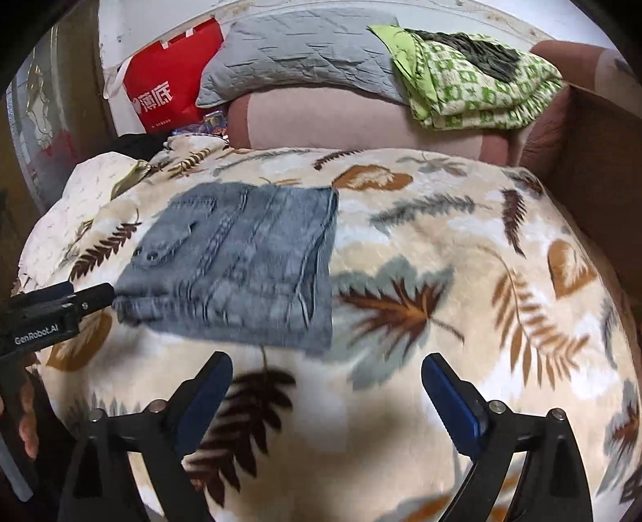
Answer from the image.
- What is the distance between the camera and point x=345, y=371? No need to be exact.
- 17cm or so.
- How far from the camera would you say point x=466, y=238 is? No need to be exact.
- The depth is 26cm.
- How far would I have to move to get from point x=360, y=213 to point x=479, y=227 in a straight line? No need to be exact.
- Approximately 17cm.
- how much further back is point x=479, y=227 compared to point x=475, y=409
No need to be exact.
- 24cm farther.
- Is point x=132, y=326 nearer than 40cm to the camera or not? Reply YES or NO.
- YES.
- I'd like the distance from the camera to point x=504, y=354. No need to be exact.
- Its depth is about 16cm.
